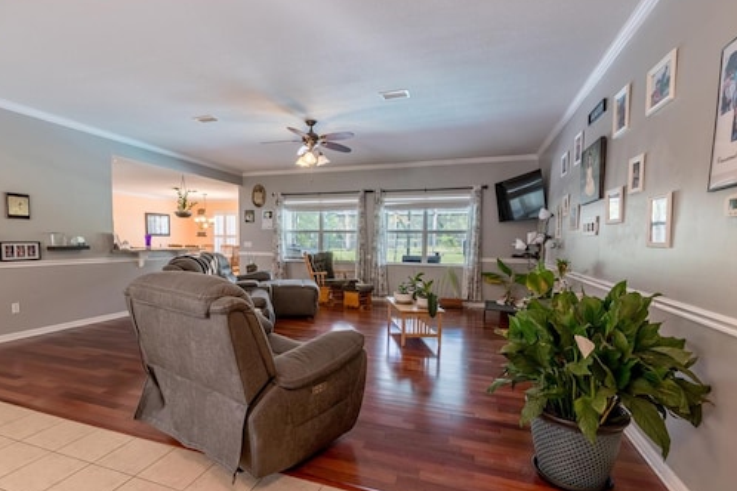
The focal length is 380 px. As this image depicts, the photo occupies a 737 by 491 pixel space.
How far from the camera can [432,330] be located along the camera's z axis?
15.7 feet

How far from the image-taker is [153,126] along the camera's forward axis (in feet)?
15.7

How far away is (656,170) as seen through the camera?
2.31 meters

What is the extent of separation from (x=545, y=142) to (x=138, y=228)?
10635 mm

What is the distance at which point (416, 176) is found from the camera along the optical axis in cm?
735

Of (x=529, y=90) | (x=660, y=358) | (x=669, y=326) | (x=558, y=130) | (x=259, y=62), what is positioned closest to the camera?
(x=660, y=358)

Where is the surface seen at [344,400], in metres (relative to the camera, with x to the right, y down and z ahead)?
(-0.14, 0.86, 2.02)

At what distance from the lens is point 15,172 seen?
4.01 meters

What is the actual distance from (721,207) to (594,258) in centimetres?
170

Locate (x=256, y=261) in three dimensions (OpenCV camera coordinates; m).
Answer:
(-2.55, 0.38, 8.26)

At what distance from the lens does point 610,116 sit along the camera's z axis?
3.16m

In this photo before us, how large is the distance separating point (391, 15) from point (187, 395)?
2664mm

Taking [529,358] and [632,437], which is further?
[632,437]

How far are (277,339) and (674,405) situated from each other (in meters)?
2.12

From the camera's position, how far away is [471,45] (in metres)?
3.03

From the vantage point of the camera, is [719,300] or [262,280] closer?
[719,300]

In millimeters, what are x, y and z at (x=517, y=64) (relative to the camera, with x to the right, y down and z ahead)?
(1218, -1496, 3382)

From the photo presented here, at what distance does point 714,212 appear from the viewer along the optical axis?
5.78ft

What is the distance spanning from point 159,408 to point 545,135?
5685mm

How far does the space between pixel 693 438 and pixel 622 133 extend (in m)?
2.00

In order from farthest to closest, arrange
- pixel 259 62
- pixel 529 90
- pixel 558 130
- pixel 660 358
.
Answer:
pixel 558 130 > pixel 529 90 > pixel 259 62 > pixel 660 358

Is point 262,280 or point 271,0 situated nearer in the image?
point 271,0

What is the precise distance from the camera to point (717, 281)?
1.70 m
